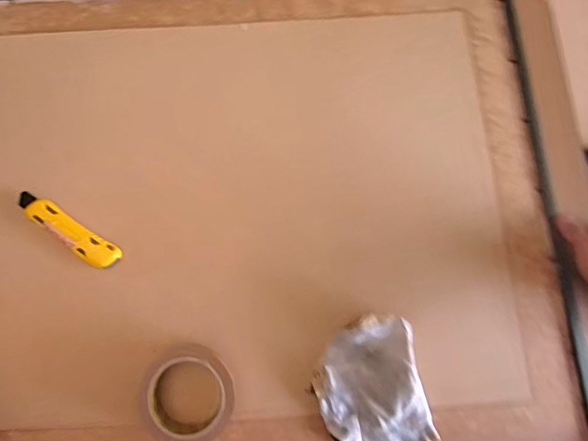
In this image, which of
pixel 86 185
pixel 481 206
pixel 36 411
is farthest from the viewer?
pixel 481 206

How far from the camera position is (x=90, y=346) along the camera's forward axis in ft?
1.610

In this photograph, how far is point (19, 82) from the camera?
21.98 inches

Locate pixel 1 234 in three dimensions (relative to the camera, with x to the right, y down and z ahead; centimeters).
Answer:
(-37.1, 1.7, 50.6)

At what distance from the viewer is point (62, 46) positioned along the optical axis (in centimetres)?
58.1

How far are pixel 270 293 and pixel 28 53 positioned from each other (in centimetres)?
47.0

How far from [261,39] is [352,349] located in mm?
430

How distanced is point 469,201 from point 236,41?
14.86 inches

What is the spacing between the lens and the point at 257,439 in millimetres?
487

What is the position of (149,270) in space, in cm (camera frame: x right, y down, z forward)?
(-18.1, 6.2, 51.7)

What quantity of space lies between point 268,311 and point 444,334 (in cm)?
21.7

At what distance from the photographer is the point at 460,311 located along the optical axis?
0.563m

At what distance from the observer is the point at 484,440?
0.522m

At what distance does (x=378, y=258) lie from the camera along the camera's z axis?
574 millimetres

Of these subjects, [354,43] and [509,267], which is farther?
[354,43]

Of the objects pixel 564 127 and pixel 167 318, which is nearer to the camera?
pixel 167 318

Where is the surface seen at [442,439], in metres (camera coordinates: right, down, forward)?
(0.168, 0.254, 0.518)

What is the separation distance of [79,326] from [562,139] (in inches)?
25.86

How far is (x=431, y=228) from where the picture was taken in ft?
1.918

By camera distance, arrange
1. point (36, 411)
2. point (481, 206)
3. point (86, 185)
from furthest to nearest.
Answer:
point (481, 206) → point (86, 185) → point (36, 411)

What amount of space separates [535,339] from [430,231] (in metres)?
0.174

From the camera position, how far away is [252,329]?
1.690 ft
